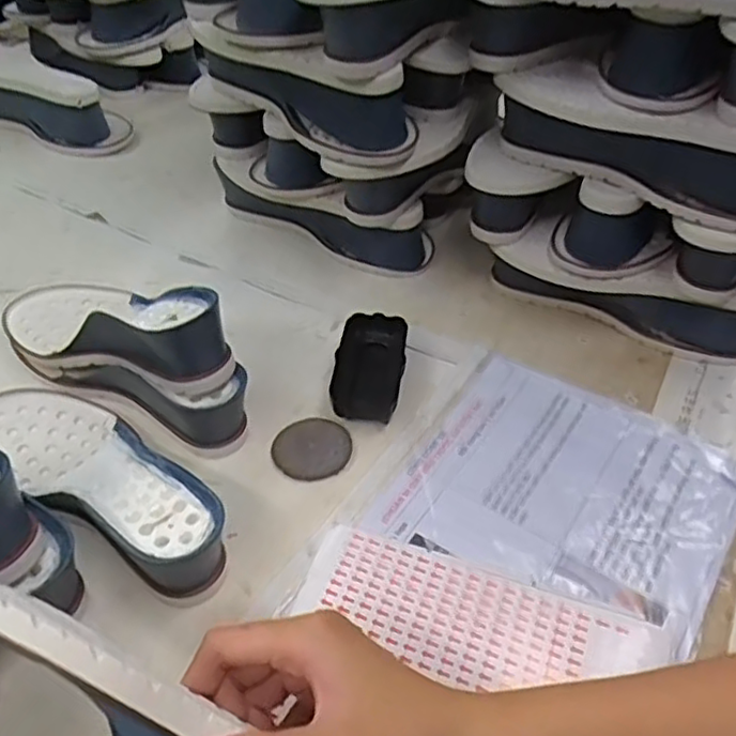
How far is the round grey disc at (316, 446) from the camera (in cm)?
51.5
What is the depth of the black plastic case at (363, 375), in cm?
57.2
